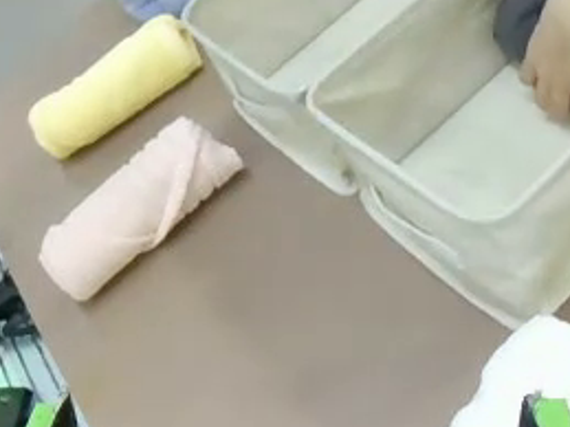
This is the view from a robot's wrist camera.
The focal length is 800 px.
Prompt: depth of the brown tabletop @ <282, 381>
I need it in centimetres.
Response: Close to 65.7 cm.

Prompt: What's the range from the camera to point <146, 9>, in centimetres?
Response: About 101.7 cm from the camera.

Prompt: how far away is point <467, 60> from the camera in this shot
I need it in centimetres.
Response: Somewhere near 71.4 cm.

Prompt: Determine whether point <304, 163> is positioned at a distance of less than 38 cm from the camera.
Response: No.

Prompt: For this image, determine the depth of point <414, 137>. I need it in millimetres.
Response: I'd say 725 mm.

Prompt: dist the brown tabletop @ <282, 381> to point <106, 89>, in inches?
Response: About 17.2 in apart.

